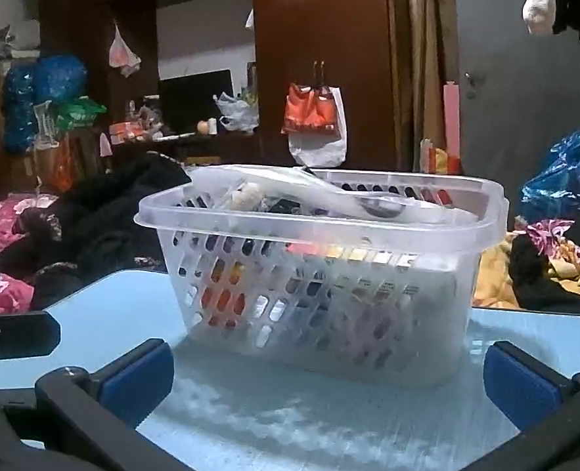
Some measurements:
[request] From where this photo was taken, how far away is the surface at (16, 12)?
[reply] 3.26 metres
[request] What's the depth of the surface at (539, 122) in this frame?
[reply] 2.40 metres
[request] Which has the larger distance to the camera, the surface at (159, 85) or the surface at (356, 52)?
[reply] the surface at (159, 85)
